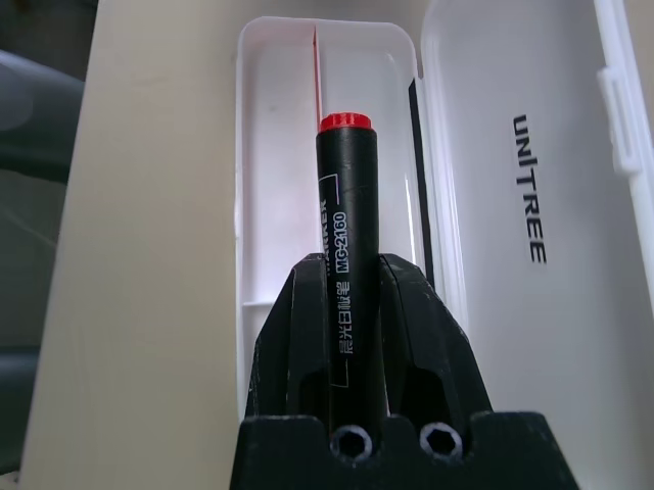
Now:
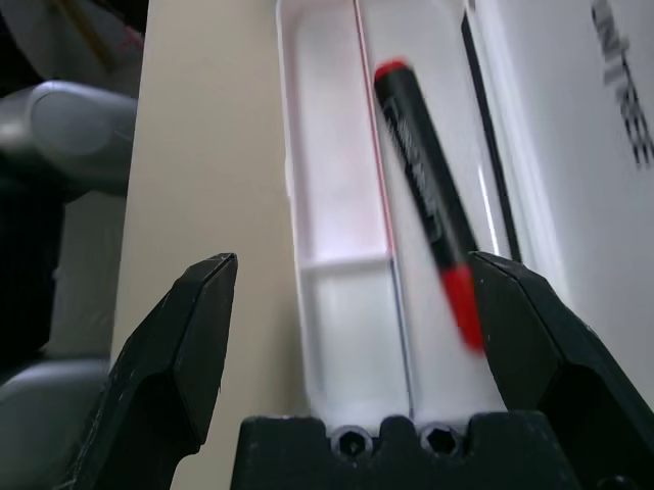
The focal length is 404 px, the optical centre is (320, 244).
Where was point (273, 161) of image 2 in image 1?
[222, 194]
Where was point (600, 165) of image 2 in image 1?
[506, 252]
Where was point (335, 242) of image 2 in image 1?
[276, 281]
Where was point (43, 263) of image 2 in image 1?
out of view
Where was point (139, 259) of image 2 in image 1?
[74, 280]
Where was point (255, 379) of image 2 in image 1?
[189, 407]
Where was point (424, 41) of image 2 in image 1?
[375, 98]
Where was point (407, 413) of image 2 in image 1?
hidden
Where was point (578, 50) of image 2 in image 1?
[500, 150]
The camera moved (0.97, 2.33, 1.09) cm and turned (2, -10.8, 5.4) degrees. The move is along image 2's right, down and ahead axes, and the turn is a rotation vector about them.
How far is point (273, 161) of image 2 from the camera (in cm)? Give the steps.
In image 1: (222, 194)
Lens distortion: small
Corrected for the turn = (222, 194) rotated by (-2, 10.8, -5.4) degrees = (297, 215)
Shift in y = 215 - 161 = 54 px
Pixels from centre = 215 - 244 = -29 px
Depth = (focal length * move down - pixels from centre * move ahead) / shift = (404 * 2.33 - (-29) * 1.09) / 54 = (941.32 - (-31.61)) / 54 = 972.93 / 54 = 18.0 cm
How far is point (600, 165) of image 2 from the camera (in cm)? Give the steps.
In image 1: (506, 252)
Lens distortion: small
Corrected for the turn = (506, 252) rotated by (-2, 10.8, -5.4) degrees = (609, 244)
Shift in y = 244 - 165 = 79 px
Pixels from centre = 244 - 244 = 0 px
Depth = (focal length * move down - pixels from centre * move ahead) / shift = (404 * 2.33 - 0 * 1.09) / 79 = (941.32 - 0) / 79 = 941.32 / 79 = 11.9 cm
